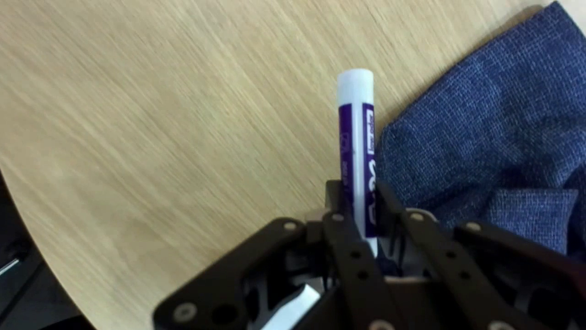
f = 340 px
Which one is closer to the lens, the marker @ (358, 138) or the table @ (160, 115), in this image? marker
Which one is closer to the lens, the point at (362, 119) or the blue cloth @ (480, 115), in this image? point at (362, 119)
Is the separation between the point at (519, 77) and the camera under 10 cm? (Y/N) N.
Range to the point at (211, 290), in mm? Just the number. 89
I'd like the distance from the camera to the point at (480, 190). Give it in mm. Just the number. 278
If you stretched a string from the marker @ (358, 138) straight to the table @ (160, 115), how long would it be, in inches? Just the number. 7
